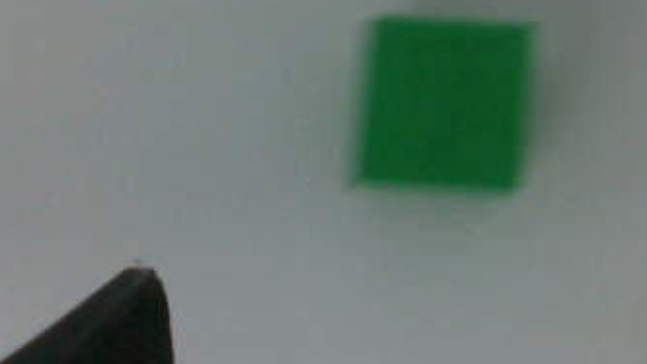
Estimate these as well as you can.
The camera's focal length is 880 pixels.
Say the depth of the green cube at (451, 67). 10.2in
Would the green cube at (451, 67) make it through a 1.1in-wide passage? no
